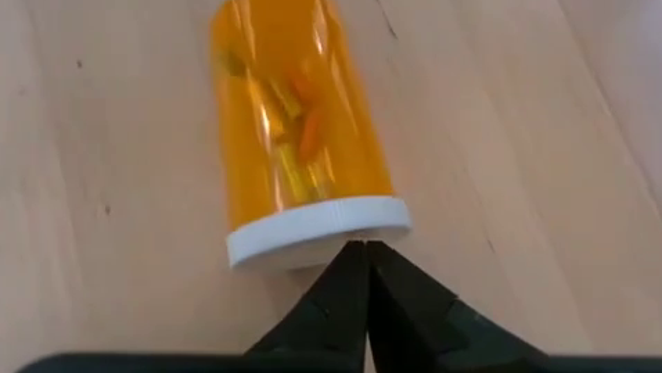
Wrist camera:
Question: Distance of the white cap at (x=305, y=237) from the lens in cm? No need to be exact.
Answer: approximately 10 centimetres

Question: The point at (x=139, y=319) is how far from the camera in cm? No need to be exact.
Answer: approximately 12 centimetres

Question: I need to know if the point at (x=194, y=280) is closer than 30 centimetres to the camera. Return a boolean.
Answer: true

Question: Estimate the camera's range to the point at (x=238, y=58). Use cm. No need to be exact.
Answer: approximately 12 centimetres

